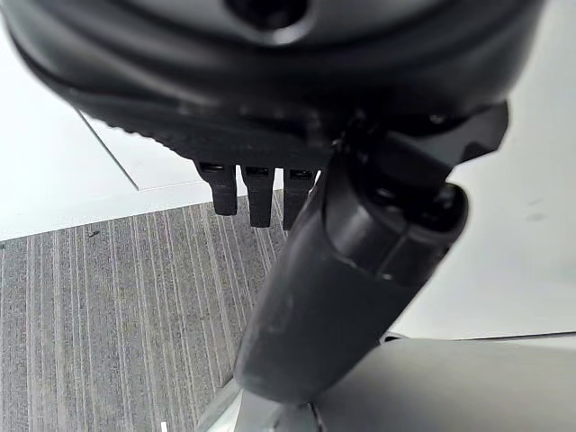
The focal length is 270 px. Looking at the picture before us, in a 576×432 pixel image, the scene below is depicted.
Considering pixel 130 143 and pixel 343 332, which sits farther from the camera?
pixel 130 143

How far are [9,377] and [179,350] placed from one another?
1.152 ft

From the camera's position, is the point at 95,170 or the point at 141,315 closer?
the point at 95,170

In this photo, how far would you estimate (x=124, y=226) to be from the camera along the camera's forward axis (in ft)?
2.291

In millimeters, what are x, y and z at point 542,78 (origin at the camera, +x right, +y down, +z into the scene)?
(138, -84, 154)

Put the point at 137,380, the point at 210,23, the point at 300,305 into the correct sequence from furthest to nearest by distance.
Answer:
1. the point at 137,380
2. the point at 300,305
3. the point at 210,23

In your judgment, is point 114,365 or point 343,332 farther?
point 114,365

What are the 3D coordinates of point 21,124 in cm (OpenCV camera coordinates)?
(-40.3, -14.7, 39.3)

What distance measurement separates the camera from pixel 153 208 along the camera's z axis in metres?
0.692

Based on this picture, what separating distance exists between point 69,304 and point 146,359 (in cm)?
22.2

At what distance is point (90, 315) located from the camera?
2.042 feet

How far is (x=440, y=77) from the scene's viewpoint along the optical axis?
0.148 feet

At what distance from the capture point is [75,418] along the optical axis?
1.801 ft

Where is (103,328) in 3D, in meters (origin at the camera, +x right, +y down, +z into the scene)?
(-0.440, 0.228, 0.616)

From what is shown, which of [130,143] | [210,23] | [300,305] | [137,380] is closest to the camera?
[210,23]

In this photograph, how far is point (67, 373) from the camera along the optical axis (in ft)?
1.895

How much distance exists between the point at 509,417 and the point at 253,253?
0.657 m

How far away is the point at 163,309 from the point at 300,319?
67.9 cm

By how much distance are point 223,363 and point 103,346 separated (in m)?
0.263

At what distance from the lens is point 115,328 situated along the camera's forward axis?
0.618 m

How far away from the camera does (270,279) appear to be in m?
0.067

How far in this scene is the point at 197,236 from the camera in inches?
27.72

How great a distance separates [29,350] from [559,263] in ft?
2.926
